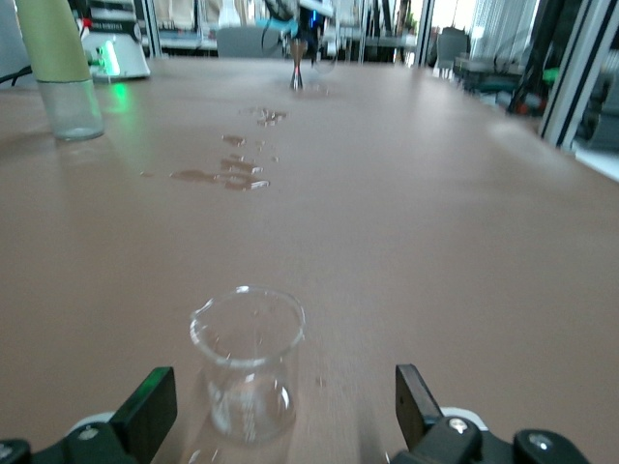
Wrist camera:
From the viewpoint of this shot, is point (230, 195) under 200 millimetres away? Answer yes or no.
Answer:
no
Is the tall yellow-green bottle located more distant from the camera compared to point (170, 187)? Answer yes or no. Don't guess: give 'NOT_FOUND' if it isn't shown.
Answer:
yes
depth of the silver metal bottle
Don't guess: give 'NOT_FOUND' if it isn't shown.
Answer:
NOT_FOUND
Depth-wise, point (313, 217) or point (473, 414): which comes first?
Answer:
point (473, 414)
